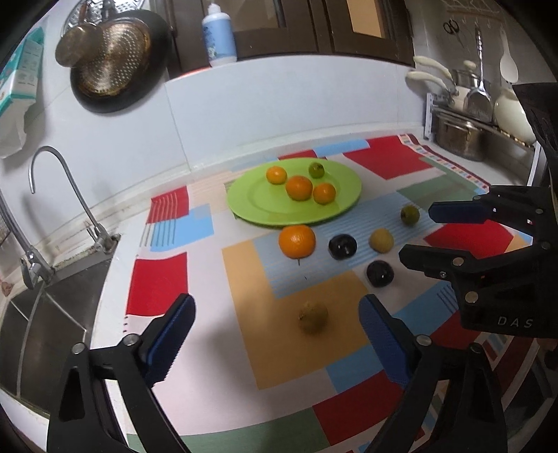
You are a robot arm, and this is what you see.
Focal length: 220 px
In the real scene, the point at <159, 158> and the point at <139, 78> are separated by 18.1cm, point to point.
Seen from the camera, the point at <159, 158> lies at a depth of 37.9cm.
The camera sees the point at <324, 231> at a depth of 26.8cm.
